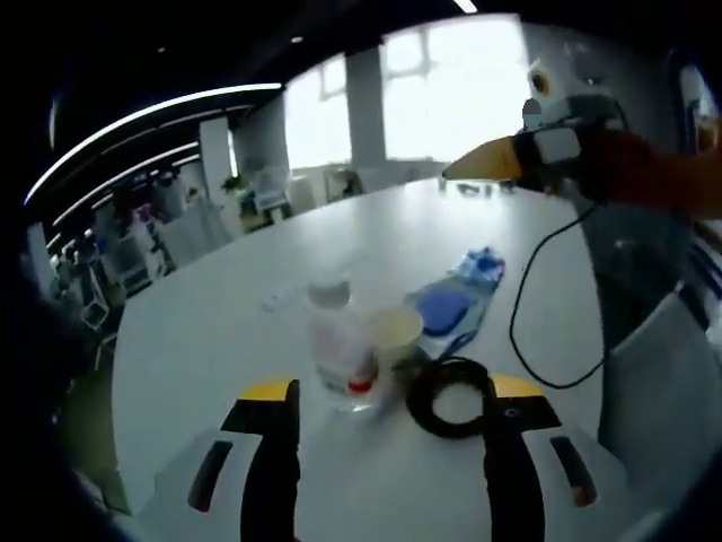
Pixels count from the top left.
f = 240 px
What's the distance to the white power strip @ (282,298) from the camera position? No need to be exact. Spell it out.
forty-seven centimetres
What's the depth to the white table @ (372,260)? No need to be exact. Spell it out.
fifty-nine centimetres
Depth to the white paper cup @ (392,334), please. No need to be exact. Spell it out.
twenty-six centimetres
Measure the white paper cup @ (392,334) to the white table @ (372,260), straight line. No need to be exact. Spell it out.
thirty-five centimetres
